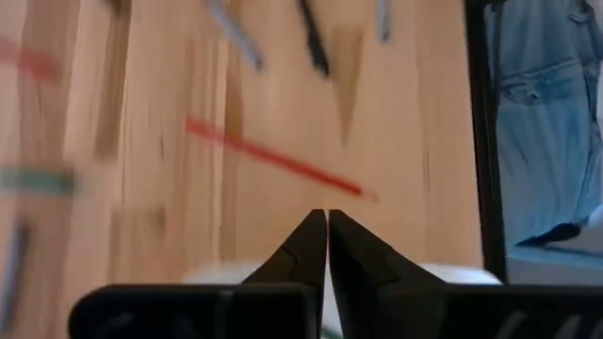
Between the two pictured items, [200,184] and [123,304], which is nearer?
[123,304]

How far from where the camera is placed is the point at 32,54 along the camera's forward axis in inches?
10.52

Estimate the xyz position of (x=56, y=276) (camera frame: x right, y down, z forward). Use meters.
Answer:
(-0.197, 0.083, 0.240)

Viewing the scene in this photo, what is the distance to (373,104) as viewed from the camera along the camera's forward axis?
11.55 inches

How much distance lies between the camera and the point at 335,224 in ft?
0.299

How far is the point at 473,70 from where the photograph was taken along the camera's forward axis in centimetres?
31.1

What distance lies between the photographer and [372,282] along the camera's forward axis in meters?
0.060

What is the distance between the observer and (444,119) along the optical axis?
29.8 cm

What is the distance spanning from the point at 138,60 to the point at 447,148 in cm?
30.1

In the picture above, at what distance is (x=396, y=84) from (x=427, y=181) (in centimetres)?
9.9

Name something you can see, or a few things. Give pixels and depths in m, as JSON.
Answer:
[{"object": "red pencil", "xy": [273, 156], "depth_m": 0.275}]

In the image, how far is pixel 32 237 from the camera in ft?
0.798

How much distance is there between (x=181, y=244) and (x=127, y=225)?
4.7cm

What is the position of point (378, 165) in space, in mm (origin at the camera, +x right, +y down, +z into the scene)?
(69, -6, 284)

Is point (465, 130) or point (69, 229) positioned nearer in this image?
point (69, 229)

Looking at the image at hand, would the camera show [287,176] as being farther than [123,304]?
Yes

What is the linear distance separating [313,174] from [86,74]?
0.221 meters

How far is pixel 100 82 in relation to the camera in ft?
0.884
